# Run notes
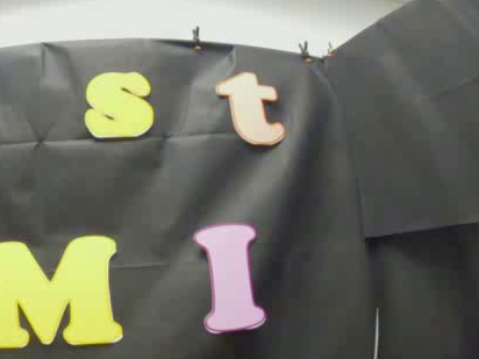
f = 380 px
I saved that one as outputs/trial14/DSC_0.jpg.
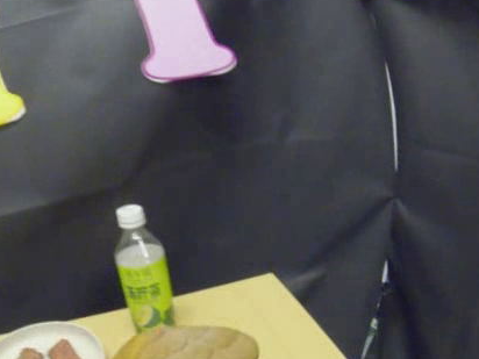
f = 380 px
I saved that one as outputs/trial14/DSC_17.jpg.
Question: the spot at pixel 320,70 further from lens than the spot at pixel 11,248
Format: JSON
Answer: {"estimate": true}

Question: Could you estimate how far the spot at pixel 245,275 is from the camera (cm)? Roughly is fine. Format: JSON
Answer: {"estimate_cm": 81}

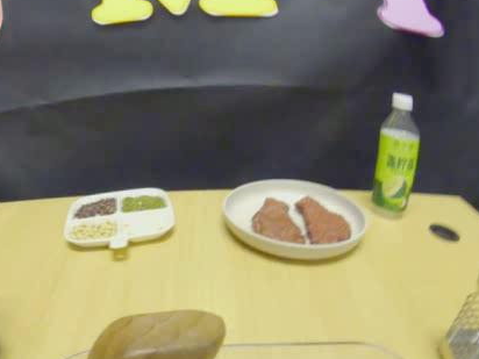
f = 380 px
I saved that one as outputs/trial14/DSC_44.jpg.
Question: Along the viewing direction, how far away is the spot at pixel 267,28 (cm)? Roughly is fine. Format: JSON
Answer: {"estimate_cm": 72}

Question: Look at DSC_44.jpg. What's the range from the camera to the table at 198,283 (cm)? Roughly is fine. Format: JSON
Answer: {"estimate_cm": 40}

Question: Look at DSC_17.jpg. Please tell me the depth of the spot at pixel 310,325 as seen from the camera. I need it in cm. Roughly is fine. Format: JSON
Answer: {"estimate_cm": 48}

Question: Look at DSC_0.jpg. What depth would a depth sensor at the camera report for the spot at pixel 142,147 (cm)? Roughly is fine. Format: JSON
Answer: {"estimate_cm": 104}

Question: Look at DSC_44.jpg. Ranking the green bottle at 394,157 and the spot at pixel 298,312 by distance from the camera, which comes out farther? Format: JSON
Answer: {"estimate": "green bottle at 394,157"}

